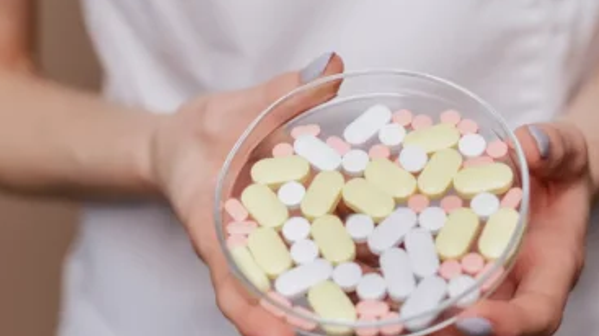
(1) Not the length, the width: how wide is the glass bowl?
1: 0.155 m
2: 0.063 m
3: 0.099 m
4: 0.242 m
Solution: 3
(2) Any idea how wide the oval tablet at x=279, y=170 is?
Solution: 0.009 m.
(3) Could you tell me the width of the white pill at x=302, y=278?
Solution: 0.008 m.
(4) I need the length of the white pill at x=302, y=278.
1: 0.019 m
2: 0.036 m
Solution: 1
